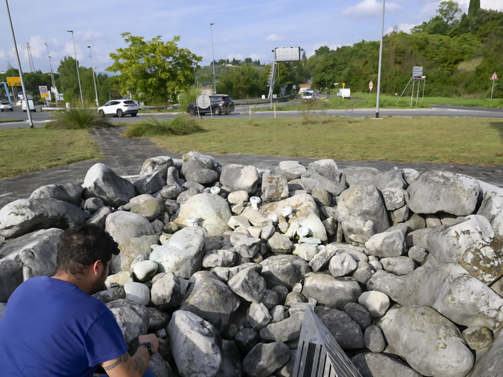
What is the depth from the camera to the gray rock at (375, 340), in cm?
342.4
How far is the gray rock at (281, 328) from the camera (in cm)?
347.3
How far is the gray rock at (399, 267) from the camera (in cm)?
414.8
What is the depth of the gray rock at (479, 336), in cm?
314.5
